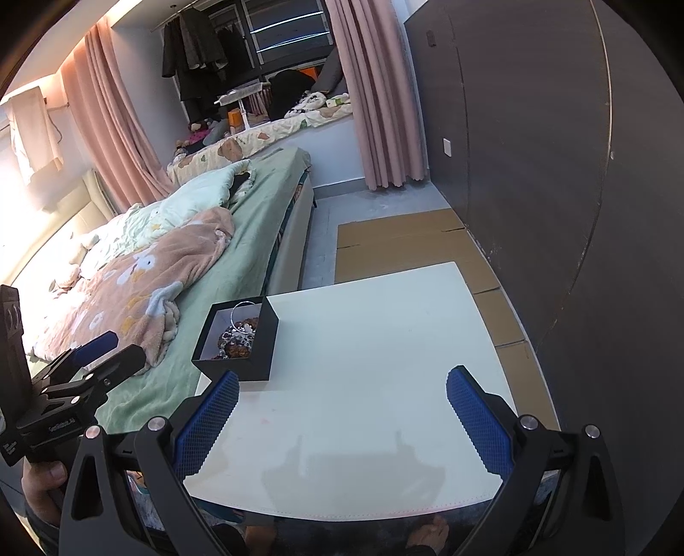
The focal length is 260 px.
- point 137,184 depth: 156.4 cm
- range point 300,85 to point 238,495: 240.2 cm
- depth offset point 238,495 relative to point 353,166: -148.6 cm
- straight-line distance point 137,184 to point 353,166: 179.8 cm
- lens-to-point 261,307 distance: 38.1 cm
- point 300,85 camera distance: 163.4 cm
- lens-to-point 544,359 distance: 62.6 cm
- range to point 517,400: 60.5 cm
